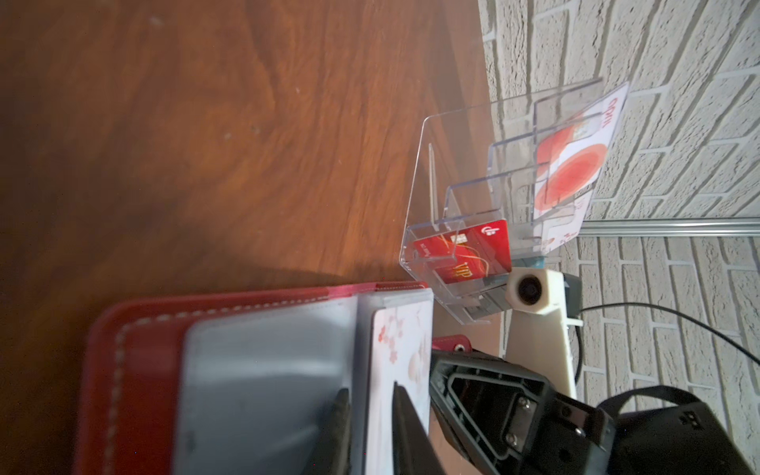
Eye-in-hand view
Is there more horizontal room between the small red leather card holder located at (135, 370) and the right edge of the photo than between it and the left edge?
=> Yes.
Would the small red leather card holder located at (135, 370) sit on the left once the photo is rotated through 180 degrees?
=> No.
